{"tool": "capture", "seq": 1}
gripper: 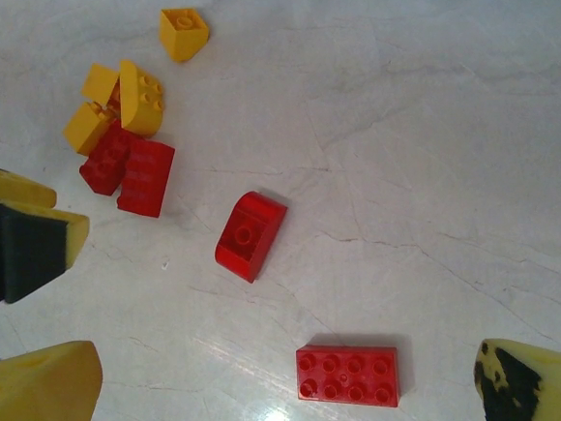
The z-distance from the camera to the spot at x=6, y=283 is 22 cm.
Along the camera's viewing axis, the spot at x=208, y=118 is 33 cm out.
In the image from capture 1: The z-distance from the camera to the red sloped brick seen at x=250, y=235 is 27 cm.
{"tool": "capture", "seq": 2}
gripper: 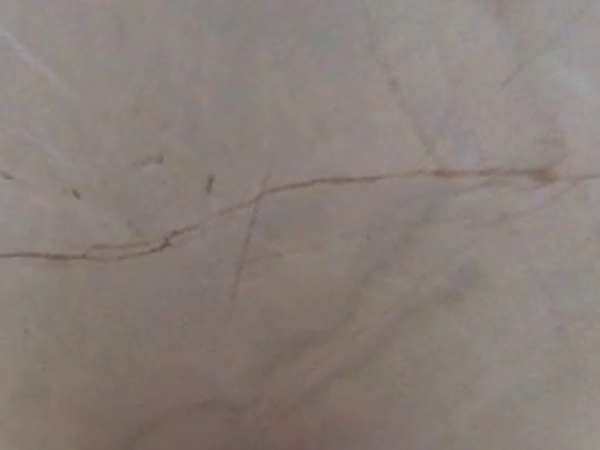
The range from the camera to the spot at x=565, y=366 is 9 cm.
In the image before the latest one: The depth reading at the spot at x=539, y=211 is 22 cm.
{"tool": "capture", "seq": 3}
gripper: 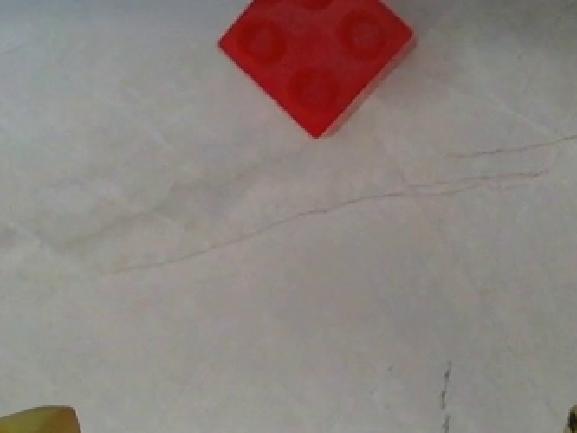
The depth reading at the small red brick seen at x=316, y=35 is 15 cm.
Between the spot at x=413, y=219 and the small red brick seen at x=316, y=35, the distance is 5 cm.
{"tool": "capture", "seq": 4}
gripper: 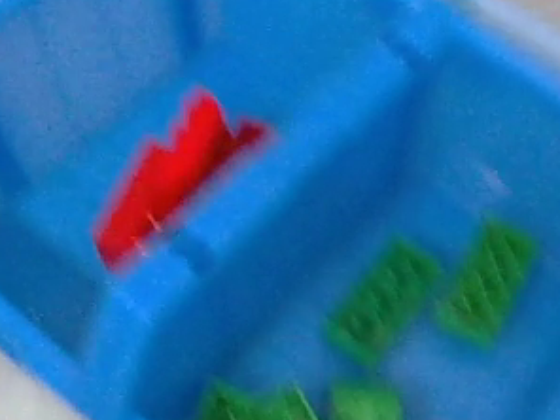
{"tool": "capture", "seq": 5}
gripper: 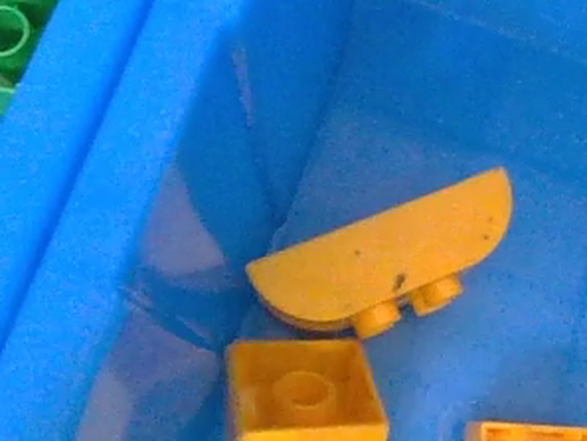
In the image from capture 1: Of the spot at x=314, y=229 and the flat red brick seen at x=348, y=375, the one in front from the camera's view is the flat red brick seen at x=348, y=375.
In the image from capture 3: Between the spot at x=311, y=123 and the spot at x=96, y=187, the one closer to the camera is the spot at x=311, y=123.
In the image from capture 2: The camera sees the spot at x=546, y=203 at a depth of 9 cm.
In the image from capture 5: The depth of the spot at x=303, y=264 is 18 cm.
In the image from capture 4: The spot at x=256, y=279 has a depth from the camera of 33 cm.
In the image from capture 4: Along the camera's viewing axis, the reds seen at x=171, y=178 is 37 cm out.
